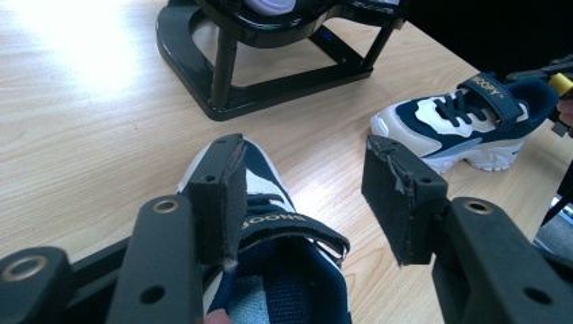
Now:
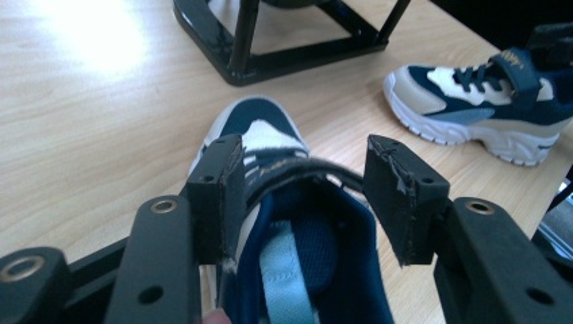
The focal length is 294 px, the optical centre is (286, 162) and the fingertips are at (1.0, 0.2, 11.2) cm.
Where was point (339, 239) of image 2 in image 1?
[311, 298]
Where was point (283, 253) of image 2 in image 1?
[252, 313]
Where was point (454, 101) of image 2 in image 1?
[448, 139]
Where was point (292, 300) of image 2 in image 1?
out of view
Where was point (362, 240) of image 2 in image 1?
[332, 303]
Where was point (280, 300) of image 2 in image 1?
out of view
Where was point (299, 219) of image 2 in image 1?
[271, 274]
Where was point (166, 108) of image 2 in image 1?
[144, 146]
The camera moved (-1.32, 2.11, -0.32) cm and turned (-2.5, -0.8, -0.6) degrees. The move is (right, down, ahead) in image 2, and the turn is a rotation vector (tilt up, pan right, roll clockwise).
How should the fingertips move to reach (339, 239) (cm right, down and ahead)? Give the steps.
Match in image 1: (311, 298)
Lens distortion: small
With the camera's turn undone = (311, 298) rotated by (2.5, 0.8, 0.6) degrees = (313, 283)
Shift in y = 283 - 239 = 44 px
Pixels from centre = 283 - 162 = 121 px
Depth = (focal length × move down - pixels from centre × move ahead) / shift = (294 × 2.11 - 121 × (-0.32)) / 44 = (620.34 - (-38.72)) / 44 = 659.06 / 44 = 15.0 cm
Right of the camera = (x - centre x) × depth / focal length = (339 - 286) × 15.0 / 294 = 2.7 cm
Down from the camera = (y - centre y) × depth / focal length = (239 - 162) × 15.0 / 294 = 3.9 cm
Offset = (right, down, depth) - fingertips = (2.7, 3.9, 15.0) - (1.0, 0.2, 11.2) = (1.7, 3.7, 3.8) cm
Between the fingers? no
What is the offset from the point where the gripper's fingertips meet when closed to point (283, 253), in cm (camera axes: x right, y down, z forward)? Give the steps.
Match in image 1: (252, 313)
Lens distortion: small
With the camera's turn undone = (252, 313) rotated by (2.5, 0.8, 0.6) degrees = (255, 297)
Shift in y = 297 - 253 = 44 px
Pixels from centre = 297 - 162 = 135 px
Depth = (focal length × move down - pixels from centre × move ahead) / shift = (294 × 2.11 - 135 × (-0.32)) / 44 = (620.34 - (-43.2)) / 44 = 663.54 / 44 = 15.1 cm
Right of the camera = (x - centre x) × depth / focal length = (283 - 286) × 15.1 / 294 = -0.2 cm
Down from the camera = (y - centre y) × depth / focal length = (253 - 162) × 15.1 / 294 = 4.7 cm
Offset = (right, down, depth) - fingertips = (-0.2, 4.7, 15.1) - (1.0, 0.2, 11.2) = (-1.2, 4.5, 3.9) cm
Between the fingers? no
